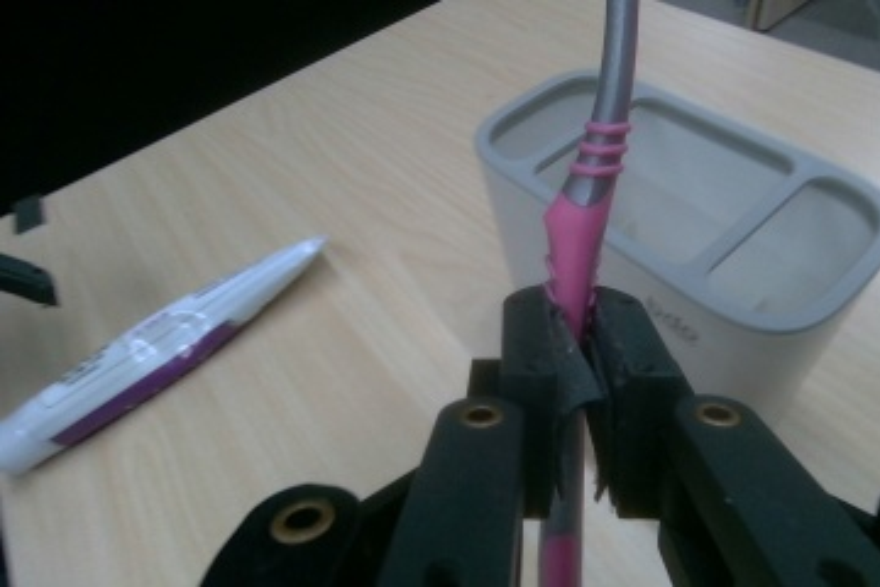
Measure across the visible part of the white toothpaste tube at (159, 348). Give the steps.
True size ≈ 3.5 cm
Opposite edges: (141, 322), (177, 375)
Size in the image = √((177 − 141)² + (375 − 322)²) = 64 px
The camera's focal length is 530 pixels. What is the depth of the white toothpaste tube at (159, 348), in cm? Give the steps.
Distance = focal length × true size ÷ size in the image = 530 × 3.5 ÷ 64 = 29.0 cm
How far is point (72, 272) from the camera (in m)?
0.369
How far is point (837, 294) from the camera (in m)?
0.149
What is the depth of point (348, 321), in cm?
31.0
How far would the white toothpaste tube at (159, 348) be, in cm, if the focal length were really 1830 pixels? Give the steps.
Distance = focal length × true size ÷ size in the image = 1830 × 3.5 ÷ 64 = 100.1 cm
